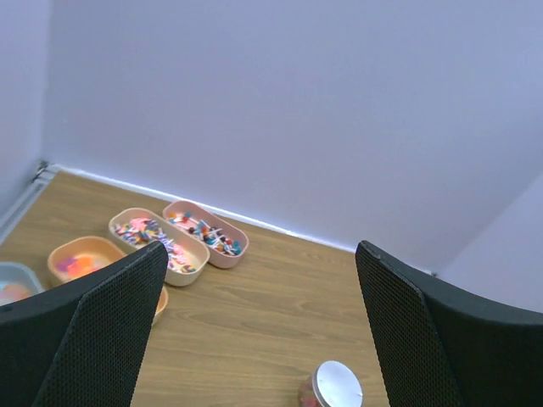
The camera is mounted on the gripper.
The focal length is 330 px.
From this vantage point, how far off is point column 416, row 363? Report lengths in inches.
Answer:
about 3.5 inches
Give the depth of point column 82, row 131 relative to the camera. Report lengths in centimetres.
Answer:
about 71.2 centimetres
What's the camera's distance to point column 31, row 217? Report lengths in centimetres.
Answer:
about 59.3 centimetres
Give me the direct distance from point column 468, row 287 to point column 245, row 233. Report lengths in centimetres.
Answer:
about 71.5 centimetres
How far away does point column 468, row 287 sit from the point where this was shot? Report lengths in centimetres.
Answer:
about 100.9 centimetres
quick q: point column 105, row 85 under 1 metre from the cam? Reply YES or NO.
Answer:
YES
